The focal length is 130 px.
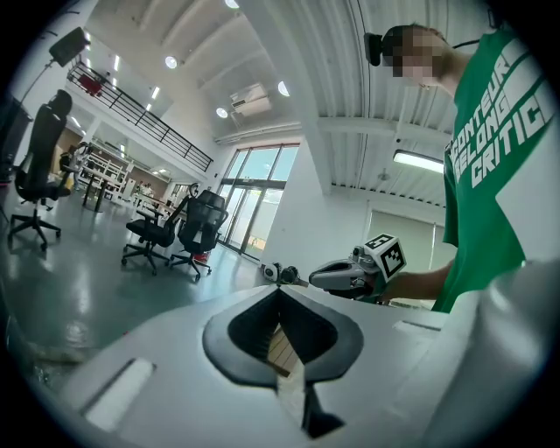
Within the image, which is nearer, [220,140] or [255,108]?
[255,108]

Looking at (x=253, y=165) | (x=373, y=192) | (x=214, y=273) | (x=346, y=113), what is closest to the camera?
(x=346, y=113)

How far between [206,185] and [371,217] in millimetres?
5732

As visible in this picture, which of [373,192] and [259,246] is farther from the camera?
[259,246]

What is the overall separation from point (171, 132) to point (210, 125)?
1.680 meters

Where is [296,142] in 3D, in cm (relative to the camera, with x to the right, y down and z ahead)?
(54.2, -260.2, 400.4)

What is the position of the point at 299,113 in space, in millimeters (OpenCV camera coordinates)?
(245, -1324, 1360)

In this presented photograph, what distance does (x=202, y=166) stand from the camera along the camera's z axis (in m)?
4.807

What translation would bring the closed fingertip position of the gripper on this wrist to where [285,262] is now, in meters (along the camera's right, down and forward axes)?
(0.127, 0.936, 2.861)

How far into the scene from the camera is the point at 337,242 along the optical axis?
8.714 ft

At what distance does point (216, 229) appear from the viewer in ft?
5.149

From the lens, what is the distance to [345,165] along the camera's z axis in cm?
211.1

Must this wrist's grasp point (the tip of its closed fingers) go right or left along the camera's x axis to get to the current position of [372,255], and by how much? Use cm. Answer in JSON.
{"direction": "right", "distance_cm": 17.8}

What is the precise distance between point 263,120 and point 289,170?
8.001ft

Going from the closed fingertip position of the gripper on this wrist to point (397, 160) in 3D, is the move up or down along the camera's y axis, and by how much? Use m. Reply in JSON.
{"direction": "up", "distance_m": 0.742}

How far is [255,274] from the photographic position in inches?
106.02

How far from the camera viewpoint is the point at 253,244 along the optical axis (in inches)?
146.51

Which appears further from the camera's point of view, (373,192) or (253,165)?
(253,165)

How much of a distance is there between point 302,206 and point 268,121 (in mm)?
3567

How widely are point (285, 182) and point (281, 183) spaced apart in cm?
13.7

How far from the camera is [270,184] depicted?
13.091 feet

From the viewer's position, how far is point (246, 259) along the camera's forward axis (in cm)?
359.0

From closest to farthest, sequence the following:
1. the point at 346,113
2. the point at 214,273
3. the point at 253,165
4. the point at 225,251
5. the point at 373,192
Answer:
the point at 346,113
the point at 214,273
the point at 373,192
the point at 225,251
the point at 253,165

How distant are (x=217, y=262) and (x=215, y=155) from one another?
4881mm

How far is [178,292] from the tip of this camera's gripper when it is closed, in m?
1.643

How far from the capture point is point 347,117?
4.139 feet

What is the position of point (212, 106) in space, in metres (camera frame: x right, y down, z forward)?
(-2.642, -4.463, 3.859)
